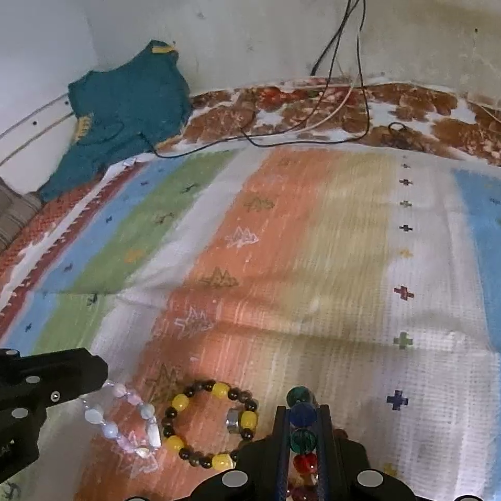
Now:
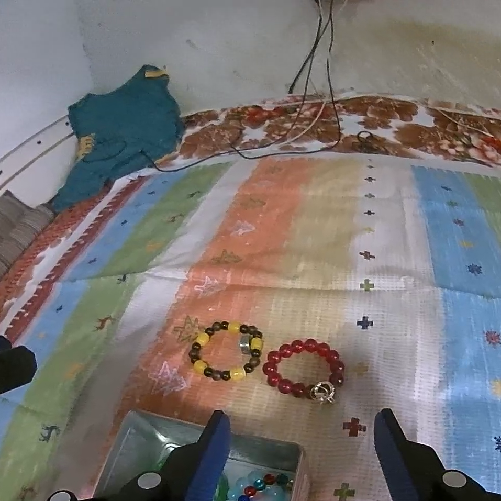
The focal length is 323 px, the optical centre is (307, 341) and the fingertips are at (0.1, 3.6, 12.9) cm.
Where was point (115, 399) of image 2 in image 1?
[74, 475]
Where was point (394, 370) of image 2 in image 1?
[430, 474]
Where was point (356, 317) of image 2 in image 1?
[386, 390]
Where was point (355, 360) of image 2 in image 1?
[380, 458]
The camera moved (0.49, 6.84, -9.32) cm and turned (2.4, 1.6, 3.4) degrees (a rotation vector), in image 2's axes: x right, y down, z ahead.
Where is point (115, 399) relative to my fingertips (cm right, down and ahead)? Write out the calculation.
Same point in image 1: (74, 475)
Lens distortion: too large to triangulate
Estimated depth ≈ 28.3 cm
Right of the camera ≈ -19.6 cm
Down from the camera ≈ 6.0 cm
From the fingertips = (right, down, depth) − fingertips = (-19.6, 6.0, 28.3) − (0.1, 3.6, 12.9) = (-19.7, 2.4, 15.4) cm
If I closed now, would that point be between the fingertips? no
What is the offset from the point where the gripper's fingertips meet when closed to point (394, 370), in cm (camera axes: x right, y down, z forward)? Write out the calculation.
Same point in image 1: (430, 474)
Lens distortion: too large to triangulate
Estimated depth ≈ 29.0 cm
Right of the camera ≈ 8.0 cm
Down from the camera ≈ 2.7 cm
From the fingertips = (right, down, depth) − fingertips = (8.0, 2.7, 29.0) − (0.1, 3.6, 12.9) = (7.9, -0.9, 16.1) cm
If I closed now, would that point be between the fingertips? no
